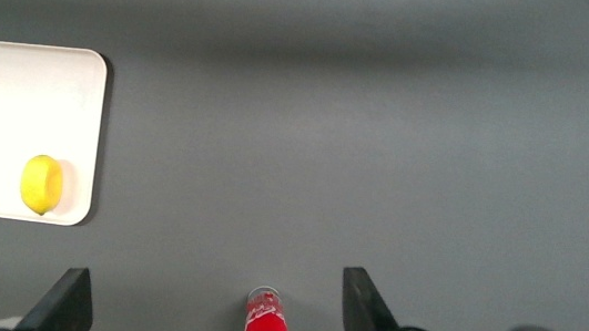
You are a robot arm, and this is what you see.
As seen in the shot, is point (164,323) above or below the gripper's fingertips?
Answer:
In the shot, point (164,323) is below the gripper's fingertips.
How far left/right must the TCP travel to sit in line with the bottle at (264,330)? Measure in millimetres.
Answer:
37 mm to the right, more or less.
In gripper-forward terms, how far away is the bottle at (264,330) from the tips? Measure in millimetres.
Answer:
Still 304 mm.
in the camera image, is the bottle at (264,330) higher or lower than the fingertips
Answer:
The bottle at (264,330) is lower in the camera image.
